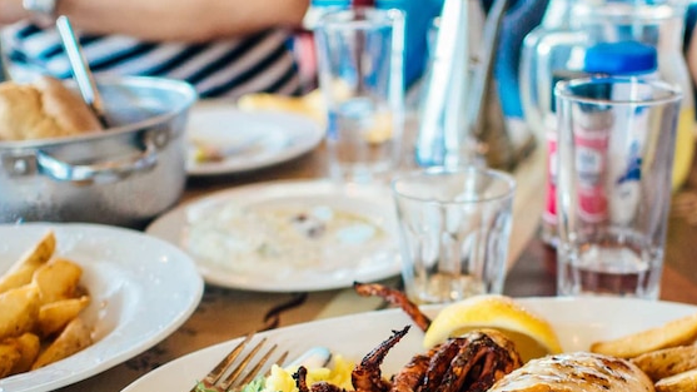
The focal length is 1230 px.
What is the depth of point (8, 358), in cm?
62.6
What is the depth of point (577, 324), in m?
0.663
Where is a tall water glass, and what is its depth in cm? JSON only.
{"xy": [613, 184], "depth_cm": 74.7}
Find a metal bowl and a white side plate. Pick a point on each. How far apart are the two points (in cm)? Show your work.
Metal bowl: pixel (66, 165), depth ≈ 76.5 cm
White side plate: pixel (282, 251), depth ≈ 79.6 cm
Gap across the image ≈ 14.1 cm
Depth gap = 79.6 − 76.5 = 3.1 cm
Straight-line distance = √(gap across the image² + depth gap²) = √(14.1² + 3.1²) = 14.4 cm
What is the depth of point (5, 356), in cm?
62.4
